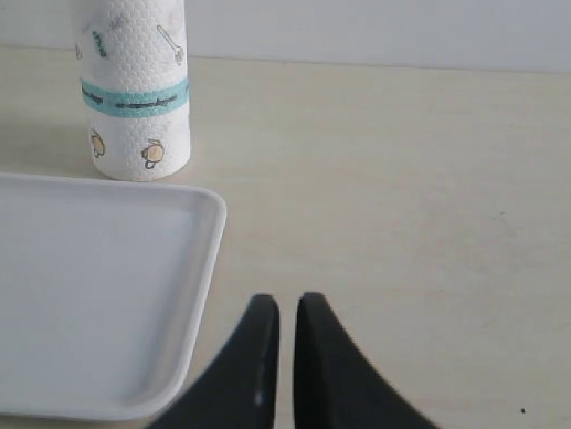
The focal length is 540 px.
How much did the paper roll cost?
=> The photo can't tell us its price.
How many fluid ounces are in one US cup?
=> 8 fluid ounces
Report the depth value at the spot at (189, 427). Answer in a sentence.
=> The z-distance from the camera to the spot at (189, 427) is 7.0 centimetres.
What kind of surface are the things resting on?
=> A pale beige tabletop
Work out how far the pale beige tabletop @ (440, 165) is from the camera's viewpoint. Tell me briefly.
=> The depth at the pale beige tabletop @ (440, 165) is 48.6 centimetres.
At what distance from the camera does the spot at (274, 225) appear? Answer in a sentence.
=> The distance between the lens and the spot at (274, 225) is 41.2 centimetres.
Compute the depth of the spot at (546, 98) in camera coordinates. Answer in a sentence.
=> From the lens, the spot at (546, 98) is about 60.2 centimetres away.
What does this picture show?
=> A white paper roll with a teal band and small printed pictures stands behind a shallow pale tray on a light tabletop, with dark gripper fingers at the bottom edge.
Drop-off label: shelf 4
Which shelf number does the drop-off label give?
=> Shelf 4
